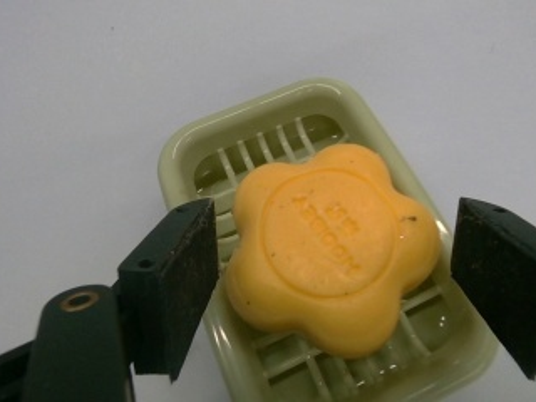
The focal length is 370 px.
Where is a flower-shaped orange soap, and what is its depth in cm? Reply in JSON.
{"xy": [337, 250], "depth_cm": 10.0}
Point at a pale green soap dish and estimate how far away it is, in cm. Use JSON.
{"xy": [312, 114], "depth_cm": 15.7}
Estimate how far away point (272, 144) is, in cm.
15.7
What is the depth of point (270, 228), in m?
0.10
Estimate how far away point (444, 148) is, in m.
0.17
